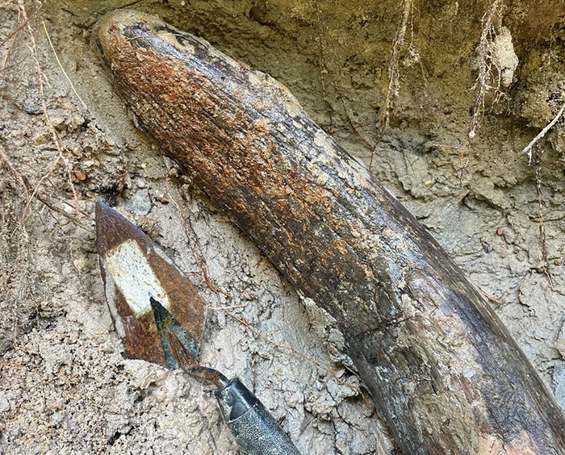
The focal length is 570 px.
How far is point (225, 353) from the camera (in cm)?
46.7
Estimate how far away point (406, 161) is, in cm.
53.5
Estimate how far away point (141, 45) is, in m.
0.452
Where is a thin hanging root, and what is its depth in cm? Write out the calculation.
Position in the image: (60, 65)
Opposite edges: (41, 21), (85, 108)
Size in the image = √((85 - 41)² + (108 - 21)²) = 97 px
Physical size ≈ 8.0 cm
Distance = focal length · physical size / size in the image = 570 · 8.0 / 97 = 47.0 cm
